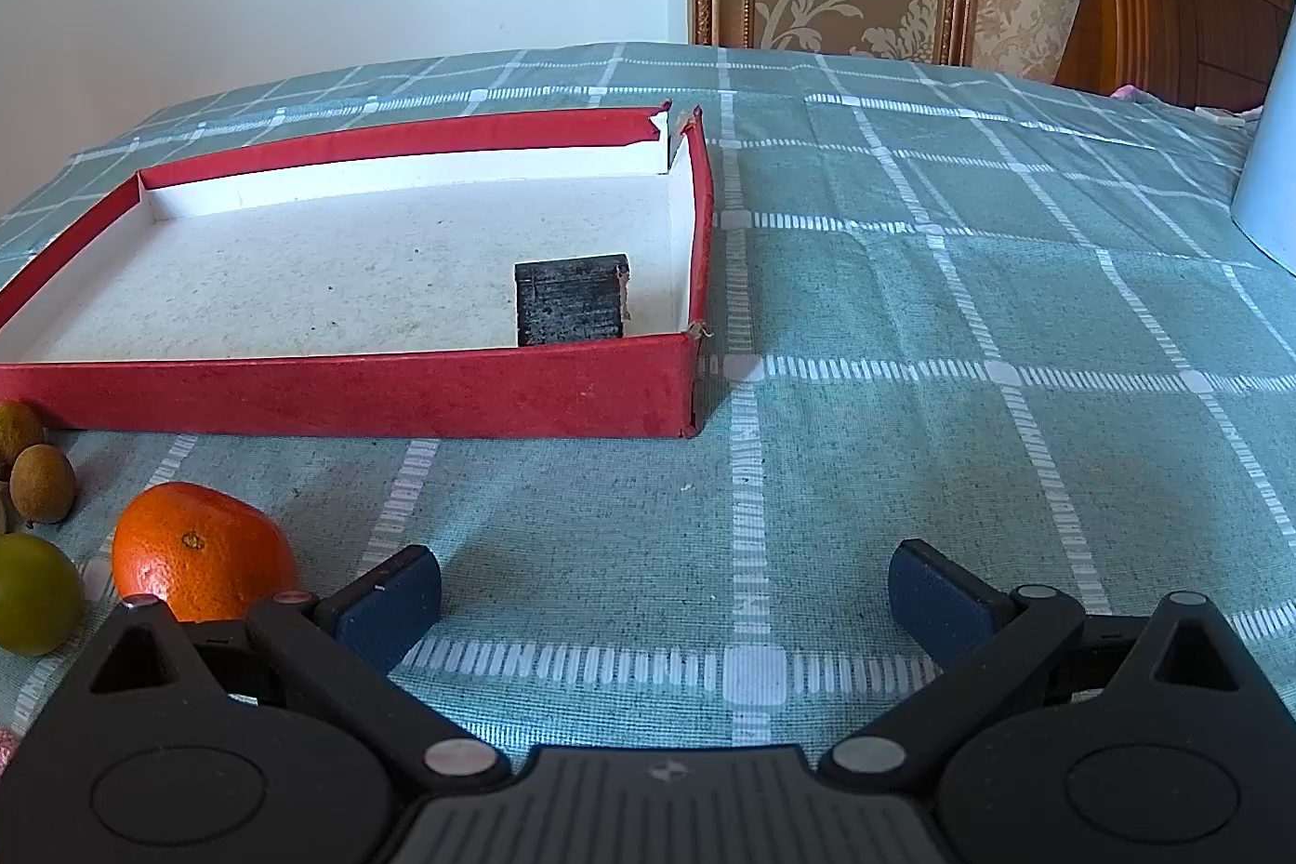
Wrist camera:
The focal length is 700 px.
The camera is 13.4 cm above the table.
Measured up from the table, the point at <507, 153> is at 1.8 cm.
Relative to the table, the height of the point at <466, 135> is 2.7 cm.
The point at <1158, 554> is 0.0 cm above the table.
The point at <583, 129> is 2.7 cm above the table.
